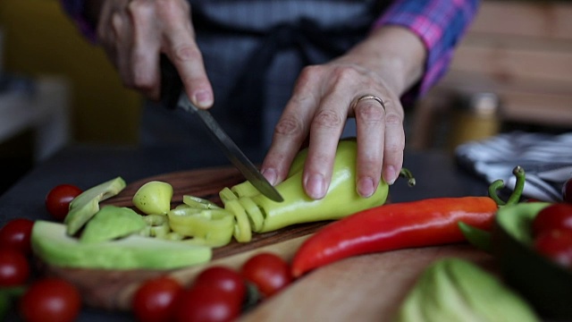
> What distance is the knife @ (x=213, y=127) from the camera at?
Around 75.1 cm.
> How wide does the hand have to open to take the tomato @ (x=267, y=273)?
Around 3.1 cm.
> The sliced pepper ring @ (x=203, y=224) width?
Around 2.3 cm.
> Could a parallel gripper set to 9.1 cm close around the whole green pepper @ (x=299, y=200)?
Yes.
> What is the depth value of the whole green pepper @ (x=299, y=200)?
Around 71.1 cm.
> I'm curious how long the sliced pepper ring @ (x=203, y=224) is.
Around 4.4 cm.
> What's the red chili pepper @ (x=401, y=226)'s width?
Around 3.0 cm.
